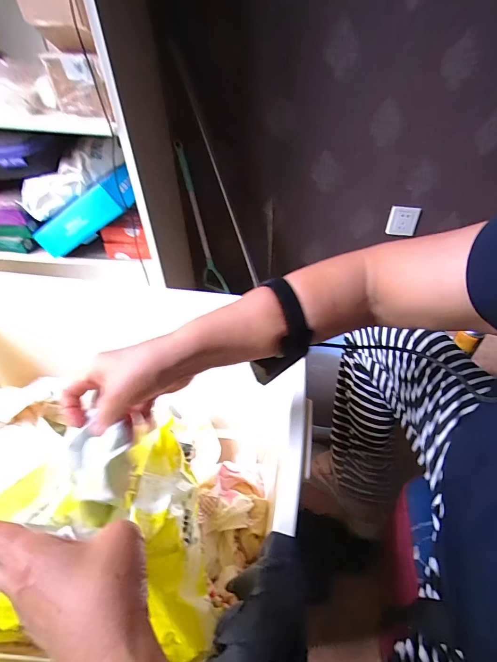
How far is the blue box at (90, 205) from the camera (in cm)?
77.8
